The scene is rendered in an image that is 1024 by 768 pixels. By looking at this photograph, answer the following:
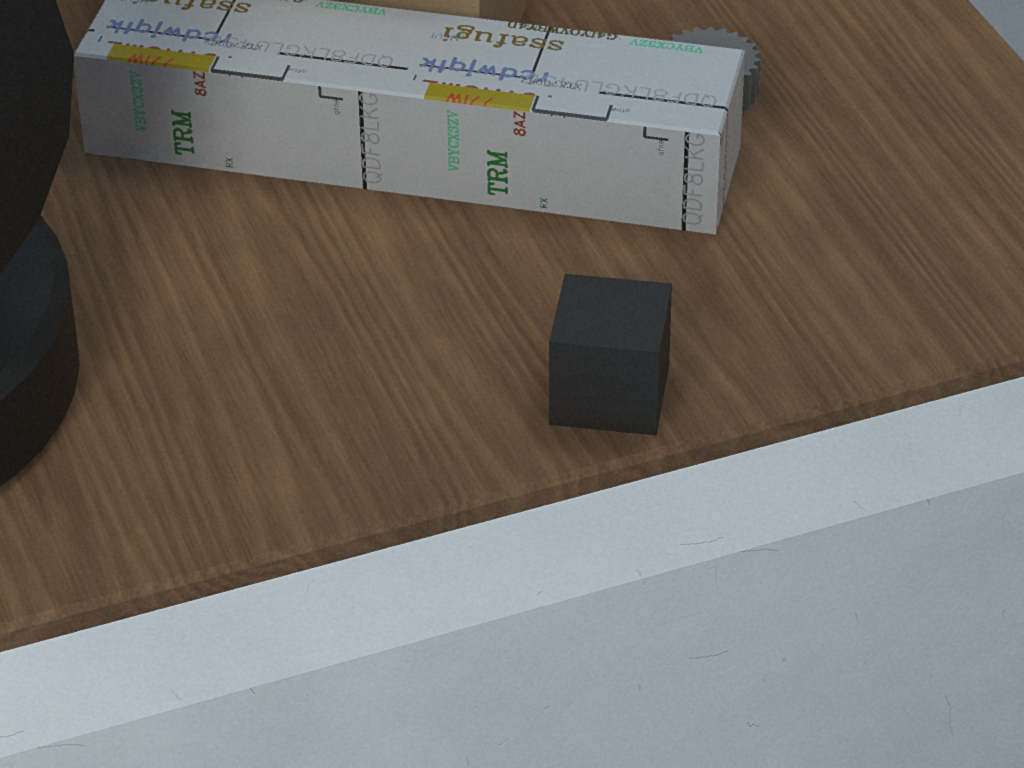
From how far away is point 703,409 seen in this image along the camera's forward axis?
32.61 inches

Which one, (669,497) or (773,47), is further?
(773,47)

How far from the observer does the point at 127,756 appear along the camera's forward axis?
0.433 meters

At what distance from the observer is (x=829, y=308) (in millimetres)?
861

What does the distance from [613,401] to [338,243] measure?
0.374ft

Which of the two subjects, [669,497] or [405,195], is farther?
[405,195]

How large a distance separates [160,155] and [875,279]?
217 millimetres

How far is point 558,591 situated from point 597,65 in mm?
457

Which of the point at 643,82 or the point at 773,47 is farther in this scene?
the point at 773,47

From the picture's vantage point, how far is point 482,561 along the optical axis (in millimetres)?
453

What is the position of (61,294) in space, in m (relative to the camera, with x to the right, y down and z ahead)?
(-0.121, -0.024, 0.816)

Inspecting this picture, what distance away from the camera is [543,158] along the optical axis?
2.893 feet

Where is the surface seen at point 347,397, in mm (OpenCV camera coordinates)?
(-45, 4, 833)

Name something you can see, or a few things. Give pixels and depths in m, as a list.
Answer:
- box [418,105]: 0.880 m

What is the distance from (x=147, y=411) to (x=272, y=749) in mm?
394

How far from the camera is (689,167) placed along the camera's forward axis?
872mm

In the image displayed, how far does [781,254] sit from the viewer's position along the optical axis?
0.880 m

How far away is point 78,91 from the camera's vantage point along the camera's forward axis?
904mm
